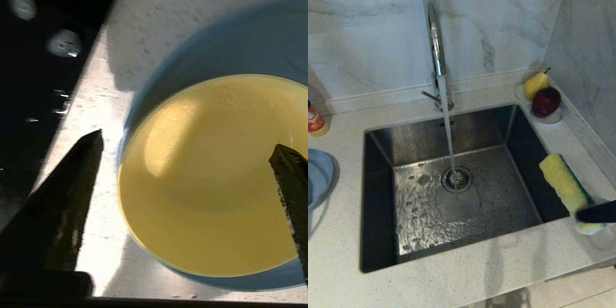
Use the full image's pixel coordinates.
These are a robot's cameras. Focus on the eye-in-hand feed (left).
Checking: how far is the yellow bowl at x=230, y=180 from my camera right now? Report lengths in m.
~0.169 m.
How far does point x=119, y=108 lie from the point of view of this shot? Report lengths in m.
~0.181 m.
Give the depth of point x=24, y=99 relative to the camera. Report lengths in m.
~0.173 m.
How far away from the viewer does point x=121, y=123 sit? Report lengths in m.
~0.185 m.
